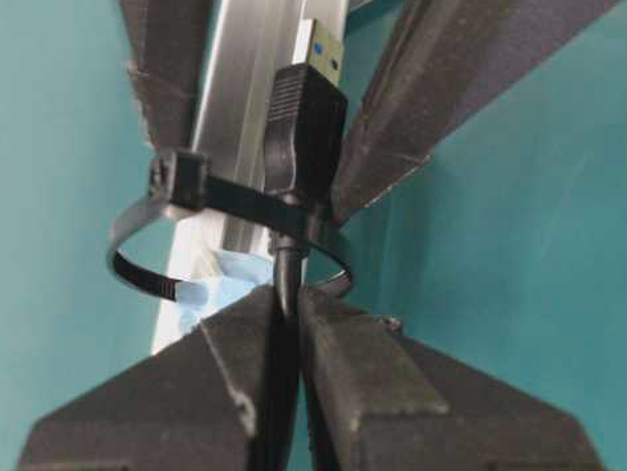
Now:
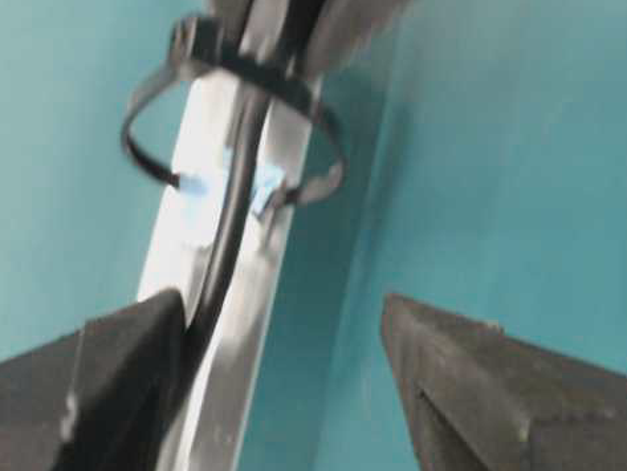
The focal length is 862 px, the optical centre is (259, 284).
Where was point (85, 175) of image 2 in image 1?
[82, 278]
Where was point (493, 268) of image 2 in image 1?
[524, 347]
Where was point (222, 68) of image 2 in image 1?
[209, 208]
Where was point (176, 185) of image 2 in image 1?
[173, 298]
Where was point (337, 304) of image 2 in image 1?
hidden
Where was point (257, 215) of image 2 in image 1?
hidden
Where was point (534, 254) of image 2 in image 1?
[568, 328]
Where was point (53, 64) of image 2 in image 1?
[42, 162]
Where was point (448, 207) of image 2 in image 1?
[471, 284]
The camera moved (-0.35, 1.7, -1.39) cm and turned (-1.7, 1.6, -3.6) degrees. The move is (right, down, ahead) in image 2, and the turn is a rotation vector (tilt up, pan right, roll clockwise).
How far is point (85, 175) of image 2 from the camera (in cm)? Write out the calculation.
Match in image 1: (82, 278)
Lens distortion: small
Without the rotation = (82, 278) rotated by (1.7, -1.6, 3.6) degrees = (58, 240)
Parallax in y = 240 − 175 = 65 px
Pixels from centre = 240 − 284 = -44 px
Depth = (focal length × move down − pixels from centre × move ahead) ÷ parallax = (862 × 1.7 − (-44) × (-1.39)) ÷ 65 = (1465.4 − 61.16) ÷ 65 = 1404.24 ÷ 65 = 21.6 cm
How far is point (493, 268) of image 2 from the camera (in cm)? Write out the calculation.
Match in image 1: (524, 347)
Lens distortion: small
Without the rotation = (524, 347) rotated by (1.7, -1.6, 3.6) degrees = (494, 337)
Parallax in y = 337 − 268 = 69 px
Pixels from centre = 337 − 284 = 53 px
Depth = (focal length × move down − pixels from centre × move ahead) ÷ parallax = (862 × 1.7 − 53 × (-1.39)) ÷ 69 = (1465.4 − (-73.67)) ÷ 69 = 1539.07 ÷ 69 = 22.3 cm
